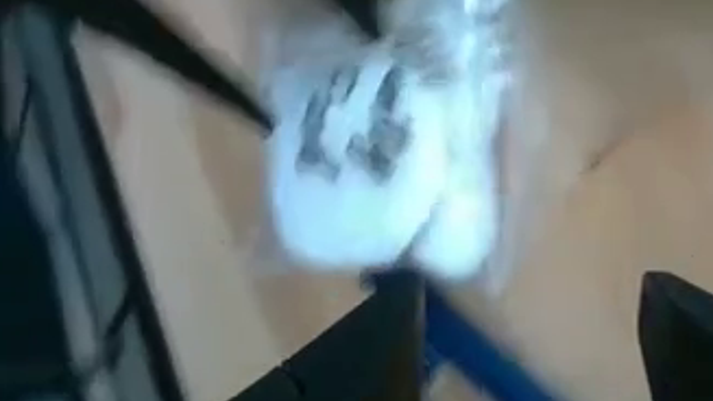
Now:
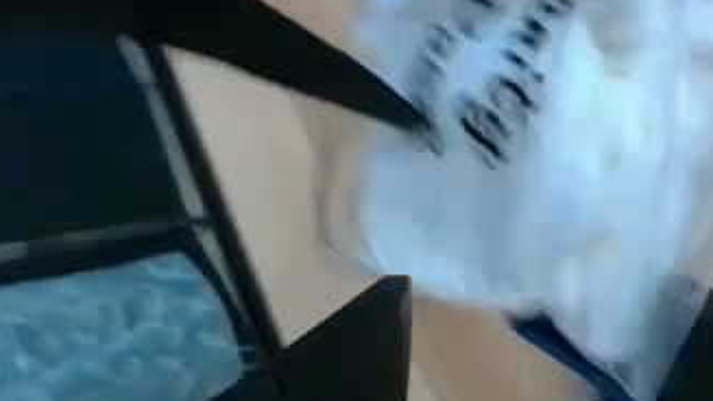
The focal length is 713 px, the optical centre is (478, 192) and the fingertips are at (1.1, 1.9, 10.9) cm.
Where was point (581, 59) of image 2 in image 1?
[418, 97]
